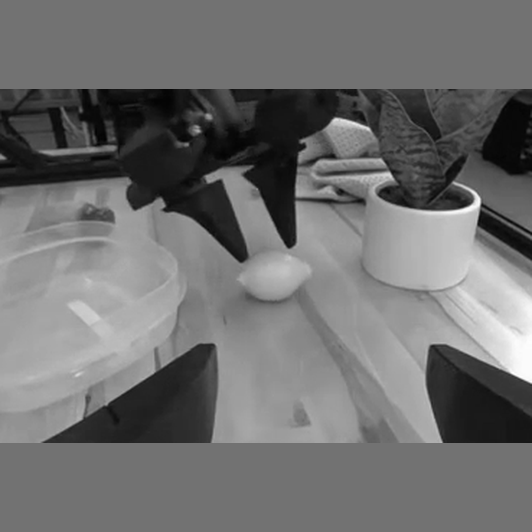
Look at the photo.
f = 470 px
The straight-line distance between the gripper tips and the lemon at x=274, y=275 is 11 in.
